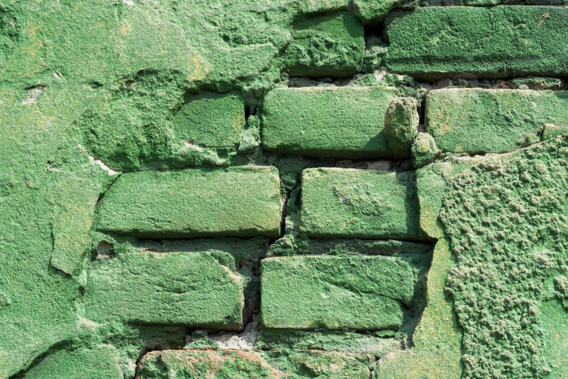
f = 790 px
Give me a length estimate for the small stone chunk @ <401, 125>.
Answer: The maximum extent of the small stone chunk @ <401, 125> is roughly 7.3 cm.
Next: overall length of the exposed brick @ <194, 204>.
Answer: The longest visible dimension of the exposed brick @ <194, 204> is 22.4 cm.
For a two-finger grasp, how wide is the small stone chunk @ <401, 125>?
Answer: The real width of the small stone chunk @ <401, 125> is roughly 4.1 cm.
